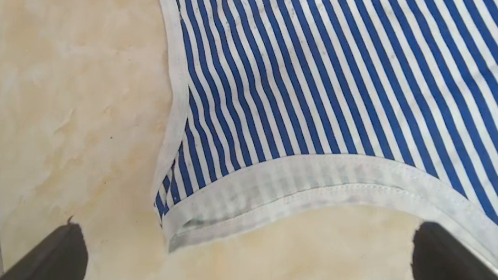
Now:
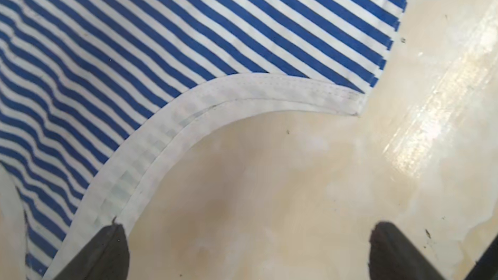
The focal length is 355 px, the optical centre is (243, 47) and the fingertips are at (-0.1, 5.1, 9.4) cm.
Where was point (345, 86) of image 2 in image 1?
out of view
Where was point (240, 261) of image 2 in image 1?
out of view
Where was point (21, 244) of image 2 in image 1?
[166, 165]
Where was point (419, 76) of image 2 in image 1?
out of view
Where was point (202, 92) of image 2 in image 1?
[395, 169]
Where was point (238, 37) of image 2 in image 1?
[458, 152]
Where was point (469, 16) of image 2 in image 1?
out of view
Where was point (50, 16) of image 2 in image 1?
[302, 18]
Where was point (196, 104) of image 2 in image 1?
[384, 174]
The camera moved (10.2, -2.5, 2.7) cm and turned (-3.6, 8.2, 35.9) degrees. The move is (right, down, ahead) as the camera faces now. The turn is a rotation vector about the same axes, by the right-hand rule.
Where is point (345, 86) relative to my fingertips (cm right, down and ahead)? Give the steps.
In image 1: out of view, so can't triangulate
Estimated depth ≈ 18.1 cm
Right of the camera = (x − centre x) × depth ÷ focal length = (345 − 243) × 18.1 ÷ 355 = 5.2 cm
Down from the camera = (y − centre y) × depth ÷ focal length = (86 − 47) × 18.1 ÷ 355 = 2.0 cm
From the fingertips = (right, down, depth) − fingertips = (5.2, 2.0, 18.1) − (-0.1, 5.1, 9.4) = (5.3, -3.1, 8.7) cm
Is that point where the fingertips would close? no
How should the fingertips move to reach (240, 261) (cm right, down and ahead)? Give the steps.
In image 1: out of view, so can't triangulate
Estimated depth ≈ 19.9 cm
Right of the camera ≈ -0.2 cm
Down from the camera ≈ 11.3 cm
From the fingertips = (right, down, depth) − fingertips = (-0.2, 11.3, 19.9) − (-0.1, 5.1, 9.4) = (-0.1, 6.2, 10.5) cm
Is that point where the fingertips would close? no
